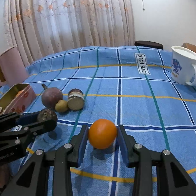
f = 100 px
> Of the spot at pixel (24, 59) and the spot at pixel (26, 147), which has the smaller depth?
A: the spot at pixel (26, 147)
B: the spot at pixel (24, 59)
A
> How far back from the lens is the spot at pixel (115, 28)?
A: 38 centimeters
B: 76 centimeters
C: 154 centimeters
D: 19 centimeters
C
> What's the depth to the spot at pixel (89, 169)?
A: 21 centimeters
B: 10 centimeters
B
> What's the depth of the spot at pixel (99, 25) in this frame?
A: 80 centimeters
B: 126 centimeters
C: 312 centimeters
D: 198 centimeters
B
> How long would a straight line from the spot at pixel (24, 59) to the spot at pixel (105, 116) be?
A: 73 centimeters
B: 111 centimeters
B
> Judge whether the spot at pixel (125, 100) lies more than 9 centimeters away from the camera.
A: Yes
B: No
A
> Can you tell how far the spot at pixel (105, 116) is from the camera?
A: 31 centimeters
B: 17 centimeters
B
